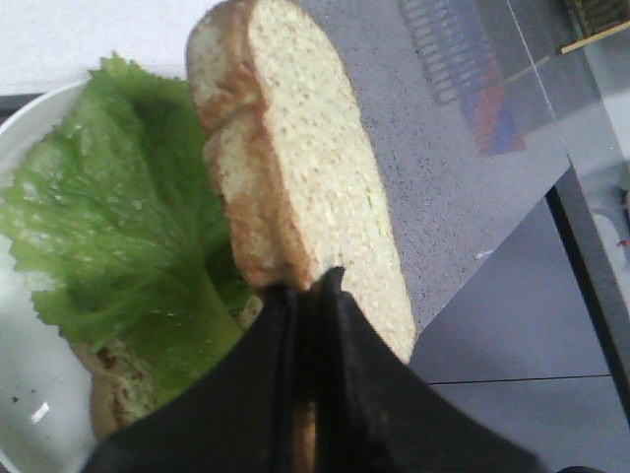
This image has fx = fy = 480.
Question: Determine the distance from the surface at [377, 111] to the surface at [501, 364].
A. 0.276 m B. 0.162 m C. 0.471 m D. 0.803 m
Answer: D. 0.803 m

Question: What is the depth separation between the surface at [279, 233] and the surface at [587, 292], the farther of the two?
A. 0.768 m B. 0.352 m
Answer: A. 0.768 m

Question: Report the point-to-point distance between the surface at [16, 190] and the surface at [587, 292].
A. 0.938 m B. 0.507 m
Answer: A. 0.938 m

